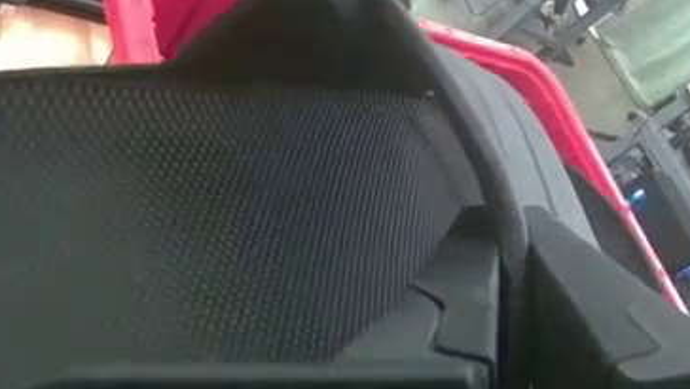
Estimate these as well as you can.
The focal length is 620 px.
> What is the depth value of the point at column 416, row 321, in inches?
Maybe 2.6 in.
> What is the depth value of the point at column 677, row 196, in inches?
Maybe 109.5 in.
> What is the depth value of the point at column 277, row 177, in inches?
Maybe 5.3 in.
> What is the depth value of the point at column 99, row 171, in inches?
Maybe 4.9 in.
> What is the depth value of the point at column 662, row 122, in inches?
Maybe 120.8 in.
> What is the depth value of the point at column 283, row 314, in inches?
Maybe 5.1 in.
